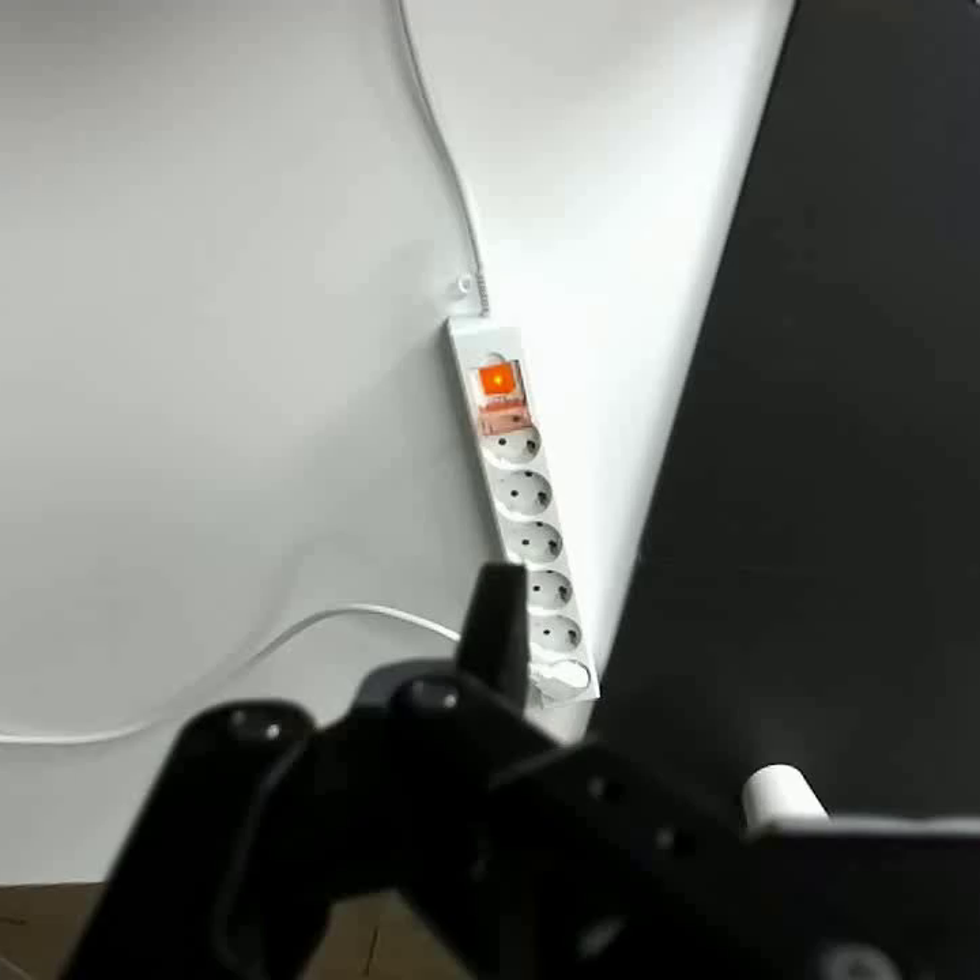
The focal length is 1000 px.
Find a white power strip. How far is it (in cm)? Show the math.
Pixel: (483, 342)
Opposite edges: (492, 514), (556, 500)
Apparent size = √((556 - 492)² + (514 - 500)²) = 66 px
Physical size ≈ 4.7 cm
Depth = focal length · physical size / apparent size = 1000 · 4.7 / 66 = 71.2 cm
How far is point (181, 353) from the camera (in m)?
0.662
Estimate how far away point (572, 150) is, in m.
0.643
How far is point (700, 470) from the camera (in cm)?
76.9
